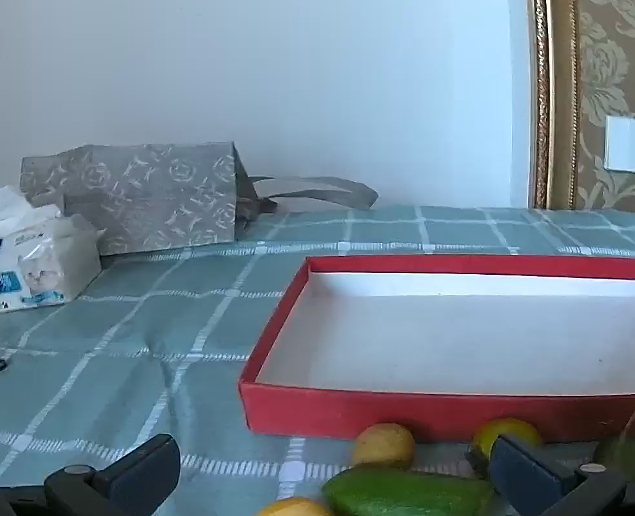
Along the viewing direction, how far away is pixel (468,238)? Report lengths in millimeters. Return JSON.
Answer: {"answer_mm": 478}
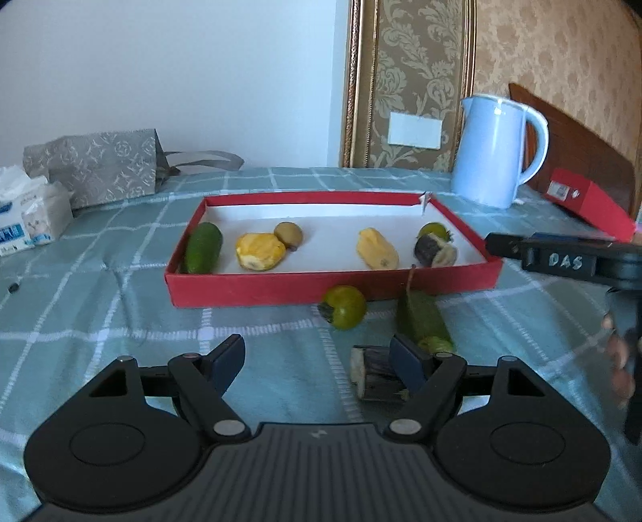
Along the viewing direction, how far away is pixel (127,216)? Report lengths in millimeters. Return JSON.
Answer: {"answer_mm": 384}
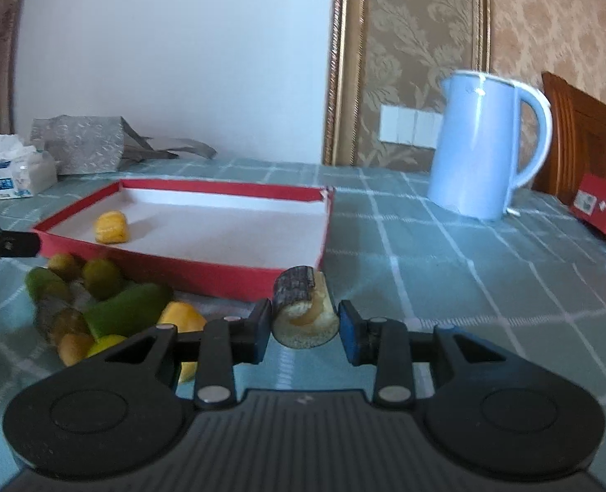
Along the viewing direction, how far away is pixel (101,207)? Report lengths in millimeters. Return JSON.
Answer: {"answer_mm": 362}
